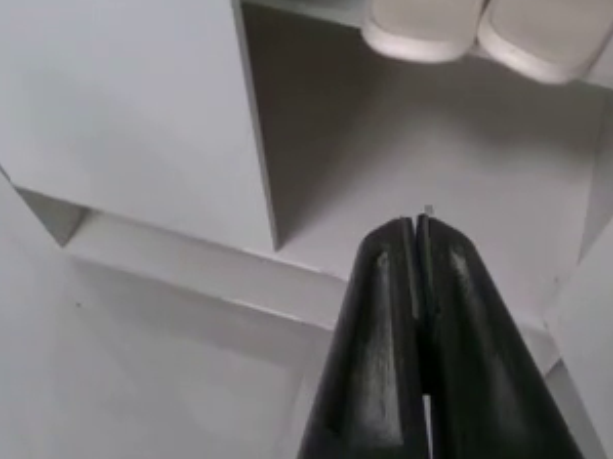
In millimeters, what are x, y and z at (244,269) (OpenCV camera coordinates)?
(-74, 52, 847)

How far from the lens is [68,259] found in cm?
93.0

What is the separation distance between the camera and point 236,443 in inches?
30.11

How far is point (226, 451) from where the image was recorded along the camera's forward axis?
76.0 cm

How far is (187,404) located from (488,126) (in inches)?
18.90

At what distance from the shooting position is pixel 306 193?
29.24 inches

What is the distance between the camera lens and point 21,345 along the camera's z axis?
2.828 ft

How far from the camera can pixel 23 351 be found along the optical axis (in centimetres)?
85.8

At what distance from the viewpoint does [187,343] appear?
83.3 cm

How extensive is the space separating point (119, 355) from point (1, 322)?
171 mm

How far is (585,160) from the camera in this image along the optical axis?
726 mm

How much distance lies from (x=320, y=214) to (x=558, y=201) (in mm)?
259

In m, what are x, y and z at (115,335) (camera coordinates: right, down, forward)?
(-0.234, 0.133, 0.853)

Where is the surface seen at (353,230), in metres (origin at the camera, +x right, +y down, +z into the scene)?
(0.052, 0.002, 0.717)

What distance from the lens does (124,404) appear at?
2.639 ft

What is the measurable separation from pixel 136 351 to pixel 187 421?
0.112m
